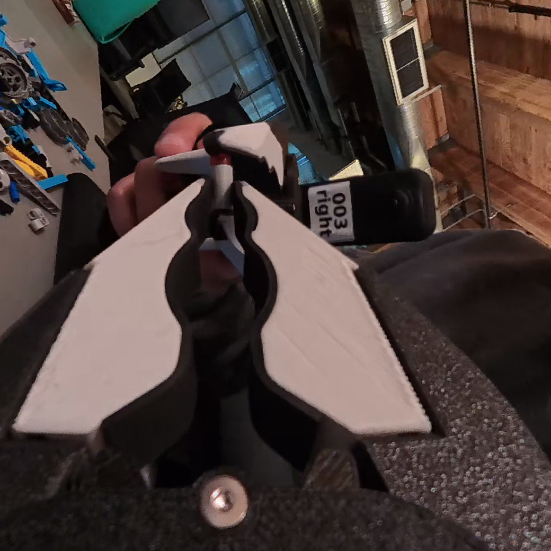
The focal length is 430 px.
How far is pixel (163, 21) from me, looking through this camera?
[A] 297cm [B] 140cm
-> [A]
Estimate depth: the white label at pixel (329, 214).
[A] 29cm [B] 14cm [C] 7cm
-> [A]
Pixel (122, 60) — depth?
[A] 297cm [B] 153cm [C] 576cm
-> [A]
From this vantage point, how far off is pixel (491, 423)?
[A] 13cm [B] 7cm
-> [B]
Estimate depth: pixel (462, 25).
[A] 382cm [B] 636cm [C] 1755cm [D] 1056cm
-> [A]
